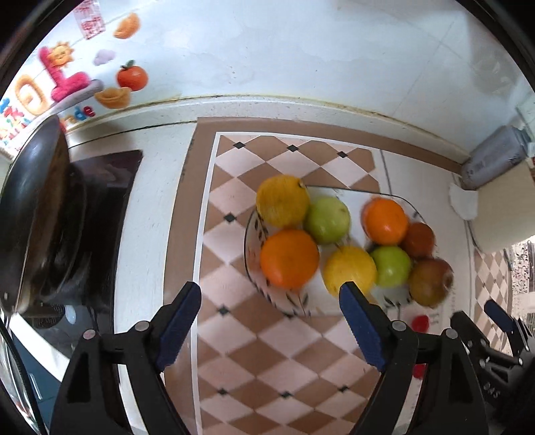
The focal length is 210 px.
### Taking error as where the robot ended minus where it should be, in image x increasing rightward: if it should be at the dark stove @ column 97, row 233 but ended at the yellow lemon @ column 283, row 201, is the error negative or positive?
Positive.

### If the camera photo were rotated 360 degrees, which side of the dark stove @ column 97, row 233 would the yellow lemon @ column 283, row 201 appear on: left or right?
Right.

